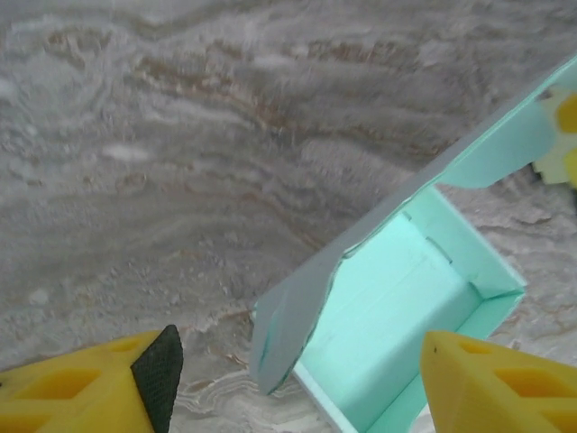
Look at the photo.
Prompt: Which direction and how far sideways to align the fingertips with the paper box seen at [411, 271], in inches? Leave out the unit. Count right as positive.
Response: +3.4

Prompt: how far till the fingertips are even with the paper box seen at [411, 271]
Give it in inches. Leave out the unit.
Response: 6.1

